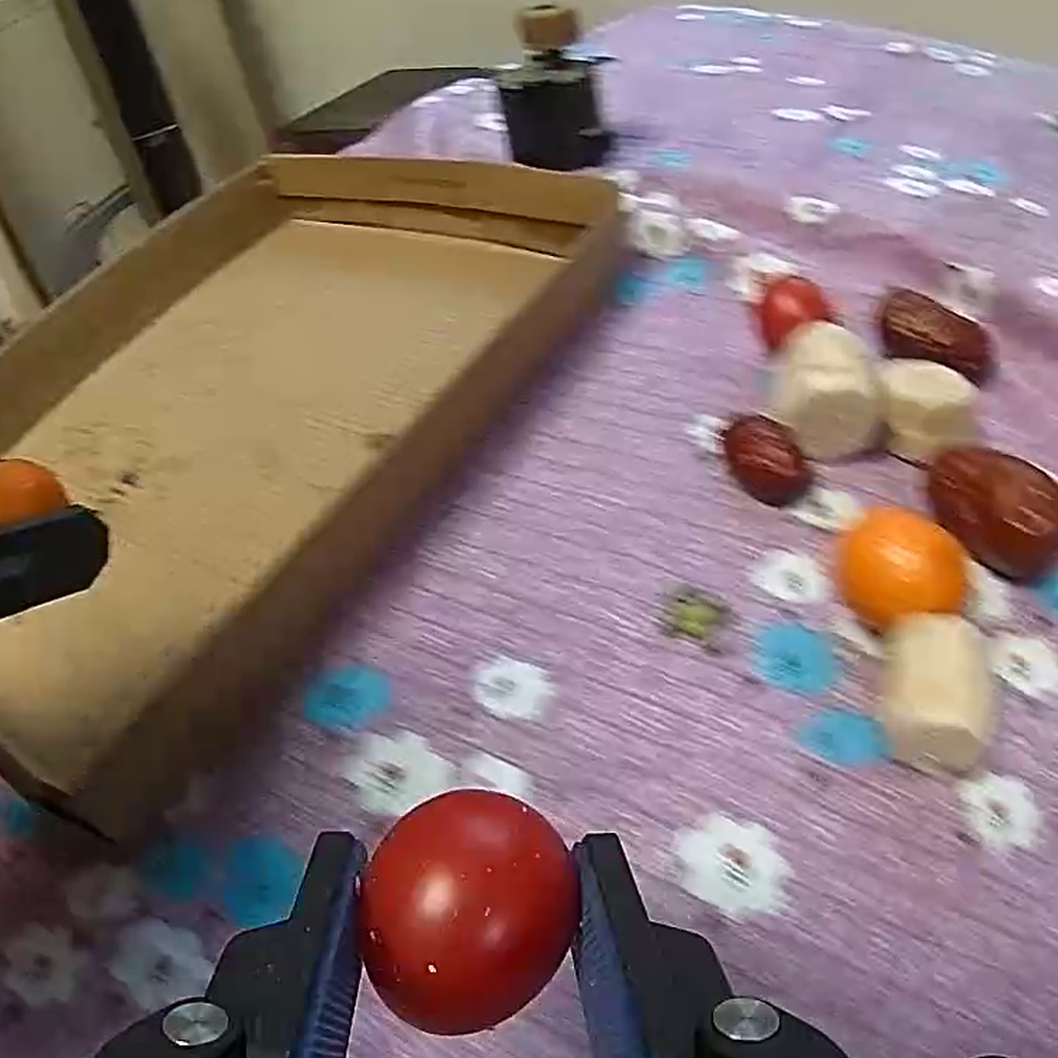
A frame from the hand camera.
Dragging the cardboard box at (270, 380) to the left in the image: toward the centre or away from the centre? Away from the centre
Which horizontal direction in the image must a gripper holding the orange at (903, 564) go to deliver it to the tomato at (474, 888), right or left? Left
After releasing the orange at (903, 564), which way in the camera image should the wrist move to get to the tomato at (474, 888), right or left? Left
Measuring x from the photo's centre, increasing to the right, is the cardboard box at (270, 380)'s horizontal error negative or positive? Negative
Were the photo printed and hung upside down on a wall, which of the orange at (903, 564) or the tomato at (474, 888) would be seen nearer the floor? The orange
